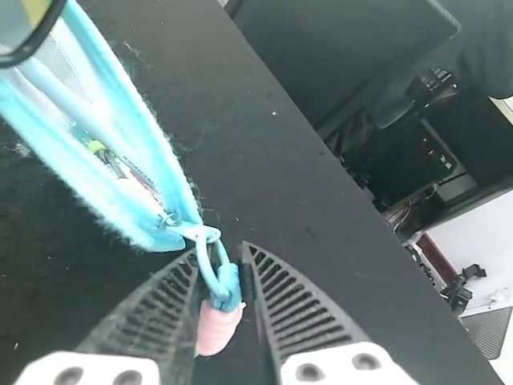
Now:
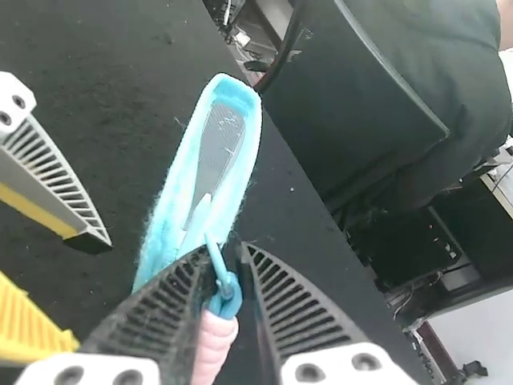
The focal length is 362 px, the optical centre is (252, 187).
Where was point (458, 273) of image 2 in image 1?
[453, 183]
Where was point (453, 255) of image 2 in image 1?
[448, 166]
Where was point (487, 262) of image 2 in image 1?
[484, 168]
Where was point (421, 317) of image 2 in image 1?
[419, 230]
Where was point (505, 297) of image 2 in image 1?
[502, 201]
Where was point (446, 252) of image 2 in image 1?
[442, 163]
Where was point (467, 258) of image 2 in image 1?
[463, 167]
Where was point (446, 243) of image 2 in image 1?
[441, 154]
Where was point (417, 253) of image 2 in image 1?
[412, 168]
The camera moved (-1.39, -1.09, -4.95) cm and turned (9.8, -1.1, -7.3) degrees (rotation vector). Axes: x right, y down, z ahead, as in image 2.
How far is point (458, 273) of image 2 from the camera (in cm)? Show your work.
In image 1: (453, 183)
Lens distortion: small
Without the rotation = (453, 183) rotated by (-9.8, 1.1, 7.3) degrees = (461, 273)
Parallax in x = 461 - 458 = 3 px, too small to triangulate
Depth ≈ 139.0 cm
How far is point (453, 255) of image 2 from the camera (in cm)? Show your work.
In image 1: (448, 166)
Lens distortion: small
Without the rotation = (448, 166) rotated by (-9.8, 1.1, 7.3) degrees = (456, 254)
Parallax in x = 456 - 453 = 3 px, too small to triangulate
Depth ≈ 128.2 cm
